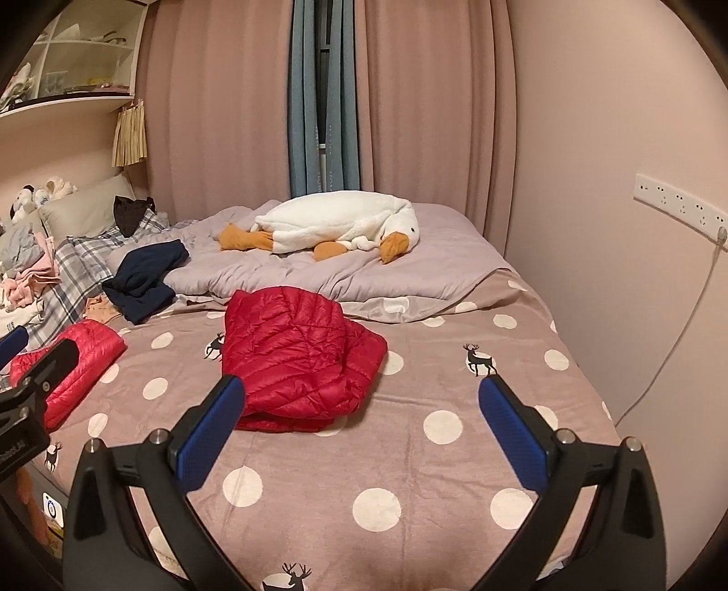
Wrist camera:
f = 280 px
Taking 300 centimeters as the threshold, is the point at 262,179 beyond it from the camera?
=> no
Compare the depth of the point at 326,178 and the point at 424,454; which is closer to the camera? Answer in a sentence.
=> Out of the point at 326,178 and the point at 424,454, closest to the camera is the point at 424,454.
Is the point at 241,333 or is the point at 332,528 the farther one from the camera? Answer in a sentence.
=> Checking the point at 241,333 against the point at 332,528, the farther from the camera turns out to be the point at 241,333.
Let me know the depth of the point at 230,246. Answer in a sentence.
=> From the lens, the point at 230,246 is about 89.9 centimeters away.
